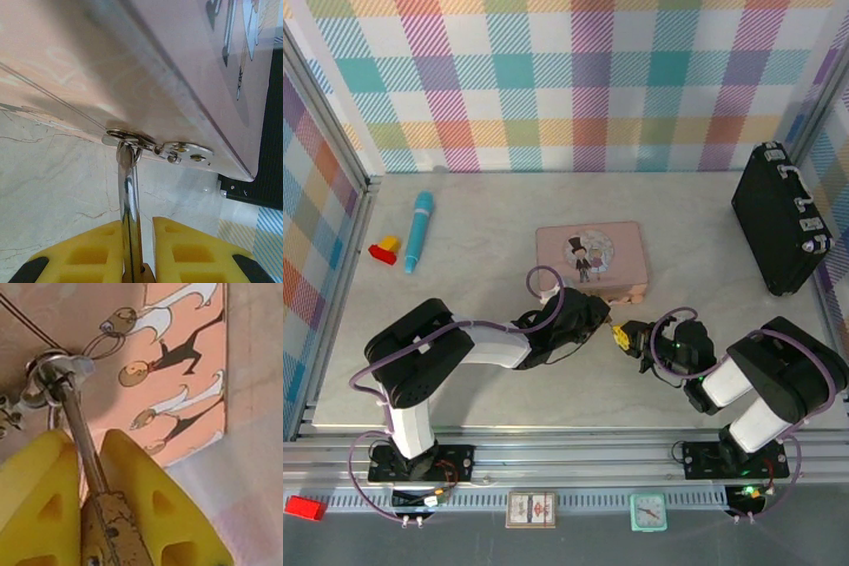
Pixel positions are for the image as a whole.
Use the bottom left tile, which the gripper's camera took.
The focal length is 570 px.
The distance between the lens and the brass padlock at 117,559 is 10.5 cm.
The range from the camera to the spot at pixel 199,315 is 16.6 cm.
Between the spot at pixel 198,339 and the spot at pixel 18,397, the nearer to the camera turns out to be the spot at pixel 18,397.
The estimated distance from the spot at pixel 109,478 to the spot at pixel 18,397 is 4.0 cm.
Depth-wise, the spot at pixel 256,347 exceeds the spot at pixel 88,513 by 5.2 cm.
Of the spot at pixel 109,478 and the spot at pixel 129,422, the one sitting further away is the spot at pixel 129,422.
